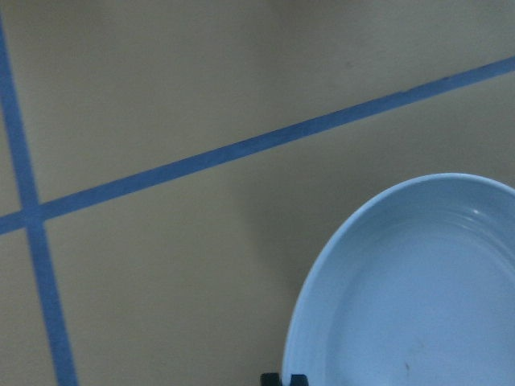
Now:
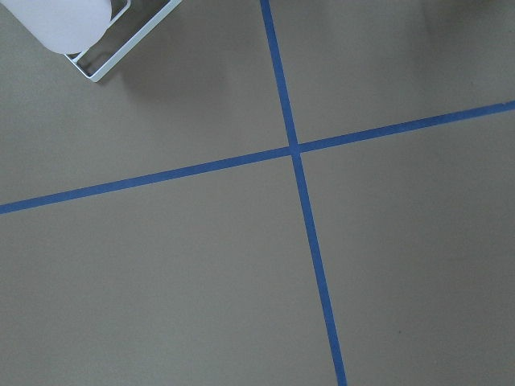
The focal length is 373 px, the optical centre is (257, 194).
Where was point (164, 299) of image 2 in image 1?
out of view
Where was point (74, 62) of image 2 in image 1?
out of view
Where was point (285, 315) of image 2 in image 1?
out of view
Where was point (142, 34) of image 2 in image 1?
out of view
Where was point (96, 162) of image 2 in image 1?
out of view
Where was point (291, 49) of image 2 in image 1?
out of view
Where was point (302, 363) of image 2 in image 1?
out of view
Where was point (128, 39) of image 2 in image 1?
out of view
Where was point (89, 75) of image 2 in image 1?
out of view
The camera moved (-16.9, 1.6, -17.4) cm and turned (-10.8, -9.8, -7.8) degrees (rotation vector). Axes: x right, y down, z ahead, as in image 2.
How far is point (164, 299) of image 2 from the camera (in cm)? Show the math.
Match in image 1: out of view, so can't triangulate
Estimated depth ≈ 42.4 cm
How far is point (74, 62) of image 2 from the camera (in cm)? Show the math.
Match in image 1: out of view, so can't triangulate
Estimated depth ≈ 41.8 cm
